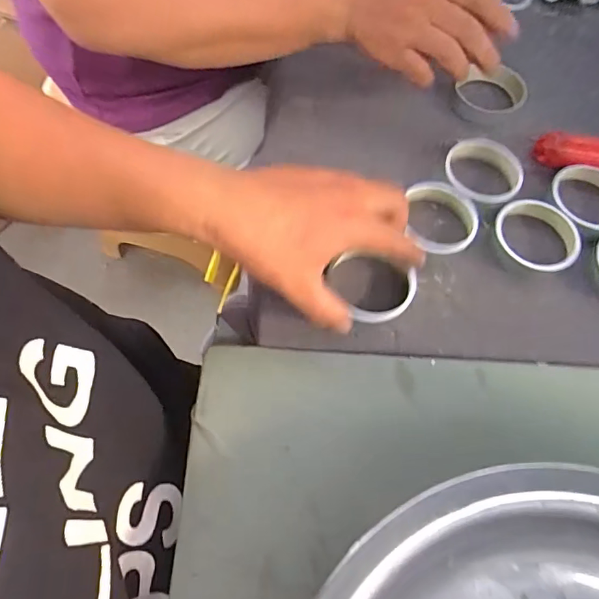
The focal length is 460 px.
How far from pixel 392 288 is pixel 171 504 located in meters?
0.230

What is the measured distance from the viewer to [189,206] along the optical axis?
27.6 centimetres

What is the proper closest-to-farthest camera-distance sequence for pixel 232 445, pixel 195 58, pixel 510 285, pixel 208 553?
pixel 208 553 → pixel 232 445 → pixel 510 285 → pixel 195 58

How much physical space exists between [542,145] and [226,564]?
15.74 inches

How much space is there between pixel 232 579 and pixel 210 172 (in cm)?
24.9

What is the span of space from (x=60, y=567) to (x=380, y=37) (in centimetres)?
40.6

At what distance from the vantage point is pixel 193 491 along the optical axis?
12.06 inches

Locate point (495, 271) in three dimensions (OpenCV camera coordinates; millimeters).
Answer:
(154, -22, 365)

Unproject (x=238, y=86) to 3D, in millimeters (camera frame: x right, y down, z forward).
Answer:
(-77, -270, 586)

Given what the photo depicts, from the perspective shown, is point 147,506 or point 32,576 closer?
point 32,576

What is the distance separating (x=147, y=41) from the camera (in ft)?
1.298

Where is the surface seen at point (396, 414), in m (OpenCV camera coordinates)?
(0.068, 0.081, 0.325)

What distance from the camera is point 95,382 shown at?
11.22 inches

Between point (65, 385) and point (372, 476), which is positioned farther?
point (372, 476)

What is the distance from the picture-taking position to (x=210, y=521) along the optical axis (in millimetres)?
297

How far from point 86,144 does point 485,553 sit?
329 mm

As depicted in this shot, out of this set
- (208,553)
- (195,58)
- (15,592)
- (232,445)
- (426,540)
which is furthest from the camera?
(195,58)

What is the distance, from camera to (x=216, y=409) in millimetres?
328

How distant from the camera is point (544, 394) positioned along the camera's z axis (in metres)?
0.333

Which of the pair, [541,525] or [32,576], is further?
[541,525]

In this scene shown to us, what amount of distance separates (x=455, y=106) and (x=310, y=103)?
5.23 inches

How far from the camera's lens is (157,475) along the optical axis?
1.076ft

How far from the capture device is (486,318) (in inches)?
13.92
